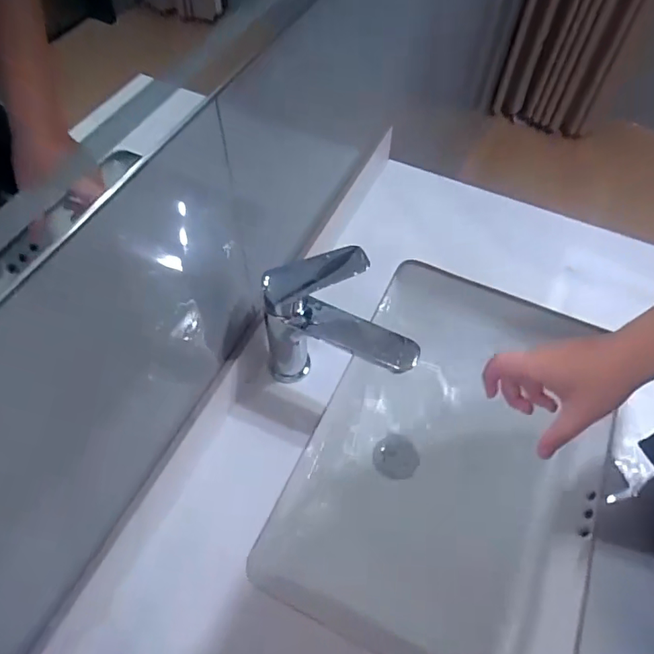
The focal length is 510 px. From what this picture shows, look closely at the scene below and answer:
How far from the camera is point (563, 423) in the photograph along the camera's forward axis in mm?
464

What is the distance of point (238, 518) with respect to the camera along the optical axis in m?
0.536

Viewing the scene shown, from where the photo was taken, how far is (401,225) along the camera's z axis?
757 millimetres

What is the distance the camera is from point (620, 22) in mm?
2002

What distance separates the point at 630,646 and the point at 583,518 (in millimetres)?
133

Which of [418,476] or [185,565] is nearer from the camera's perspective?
[185,565]

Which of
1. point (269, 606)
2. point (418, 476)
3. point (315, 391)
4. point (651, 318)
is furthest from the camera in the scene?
point (418, 476)

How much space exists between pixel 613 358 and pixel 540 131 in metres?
2.012

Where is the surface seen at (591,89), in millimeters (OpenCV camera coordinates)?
(1116, -1005, 2139)

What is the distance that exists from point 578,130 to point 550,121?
0.156m

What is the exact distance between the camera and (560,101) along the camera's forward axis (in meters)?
2.159

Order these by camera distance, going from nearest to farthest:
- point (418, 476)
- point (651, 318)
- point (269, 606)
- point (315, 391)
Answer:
1. point (651, 318)
2. point (269, 606)
3. point (315, 391)
4. point (418, 476)

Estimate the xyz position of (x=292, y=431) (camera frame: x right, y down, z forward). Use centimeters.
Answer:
(-3.8, 11.4, 56.0)

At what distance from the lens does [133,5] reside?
1.784 meters

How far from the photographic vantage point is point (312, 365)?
0.610m

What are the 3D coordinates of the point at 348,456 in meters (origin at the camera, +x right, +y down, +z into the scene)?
(0.029, 0.170, 0.680)

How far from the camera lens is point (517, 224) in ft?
2.458

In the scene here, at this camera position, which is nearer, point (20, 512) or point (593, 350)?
point (593, 350)

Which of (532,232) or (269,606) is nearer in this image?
(269,606)

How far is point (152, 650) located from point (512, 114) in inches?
94.25

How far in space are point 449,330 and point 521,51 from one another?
1.949 meters

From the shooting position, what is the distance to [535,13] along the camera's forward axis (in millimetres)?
2099

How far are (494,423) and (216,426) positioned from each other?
37.5 centimetres
